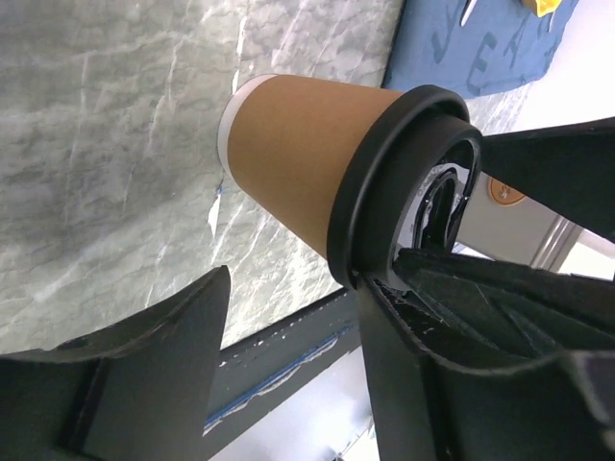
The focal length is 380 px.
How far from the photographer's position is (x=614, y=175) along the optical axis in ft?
0.48

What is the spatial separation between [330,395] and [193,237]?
0.40 metres

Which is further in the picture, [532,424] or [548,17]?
[548,17]

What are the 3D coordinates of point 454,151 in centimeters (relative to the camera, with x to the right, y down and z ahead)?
(5.5, -3.0, 14.0)

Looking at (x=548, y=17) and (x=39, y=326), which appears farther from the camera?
(x=548, y=17)

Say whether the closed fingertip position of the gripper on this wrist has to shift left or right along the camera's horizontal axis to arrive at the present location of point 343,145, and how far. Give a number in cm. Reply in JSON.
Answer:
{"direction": "right", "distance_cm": 1.9}

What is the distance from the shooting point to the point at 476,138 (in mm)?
144

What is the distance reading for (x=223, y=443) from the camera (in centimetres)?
33.5

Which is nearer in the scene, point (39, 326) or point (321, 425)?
point (39, 326)

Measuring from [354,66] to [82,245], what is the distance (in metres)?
0.19

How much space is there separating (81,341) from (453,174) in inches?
5.26

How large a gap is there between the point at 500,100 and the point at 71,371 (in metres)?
0.57

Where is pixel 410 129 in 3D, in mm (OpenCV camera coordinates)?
(36, -36, 129)

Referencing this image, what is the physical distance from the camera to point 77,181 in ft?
0.48

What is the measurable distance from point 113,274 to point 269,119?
0.10 metres

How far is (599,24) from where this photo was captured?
562 millimetres

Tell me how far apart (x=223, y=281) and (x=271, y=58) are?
0.382 feet

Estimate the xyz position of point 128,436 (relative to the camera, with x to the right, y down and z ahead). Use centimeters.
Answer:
(-3.3, 3.8, 7.0)

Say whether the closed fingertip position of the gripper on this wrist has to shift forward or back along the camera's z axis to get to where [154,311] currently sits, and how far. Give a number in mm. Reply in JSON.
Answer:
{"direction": "back", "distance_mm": 52}

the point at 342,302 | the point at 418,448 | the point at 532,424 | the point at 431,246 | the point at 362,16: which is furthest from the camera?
the point at 342,302

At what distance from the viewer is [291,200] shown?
149 millimetres

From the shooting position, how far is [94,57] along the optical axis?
13.0cm

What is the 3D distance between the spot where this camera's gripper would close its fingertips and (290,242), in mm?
129

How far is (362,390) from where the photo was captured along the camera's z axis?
65.2cm

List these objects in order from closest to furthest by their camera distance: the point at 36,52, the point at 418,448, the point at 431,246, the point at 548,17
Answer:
the point at 418,448 < the point at 36,52 < the point at 431,246 < the point at 548,17

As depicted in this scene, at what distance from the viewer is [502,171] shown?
172 millimetres

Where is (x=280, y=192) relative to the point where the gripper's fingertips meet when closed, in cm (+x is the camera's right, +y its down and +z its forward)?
(-0.5, -3.4, 0.5)
